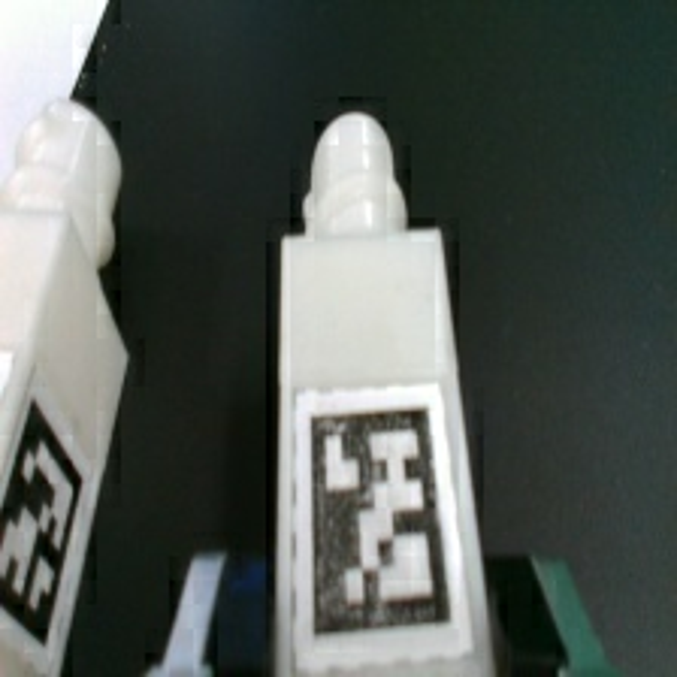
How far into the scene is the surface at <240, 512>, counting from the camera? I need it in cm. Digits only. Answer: 10.3
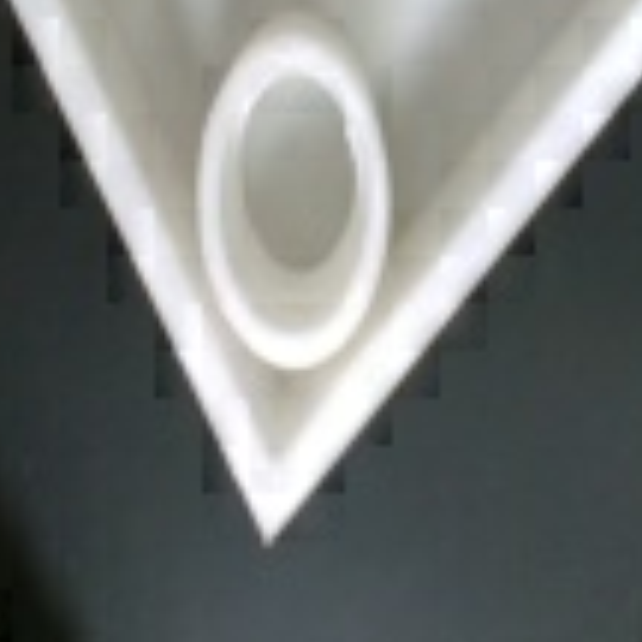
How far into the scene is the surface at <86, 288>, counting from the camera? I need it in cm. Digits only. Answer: 19.0
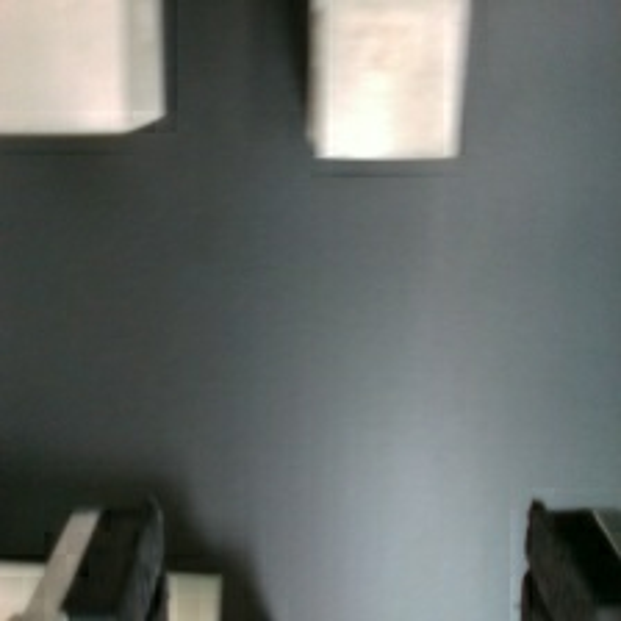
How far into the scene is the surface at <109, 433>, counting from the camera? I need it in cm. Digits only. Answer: 13.1
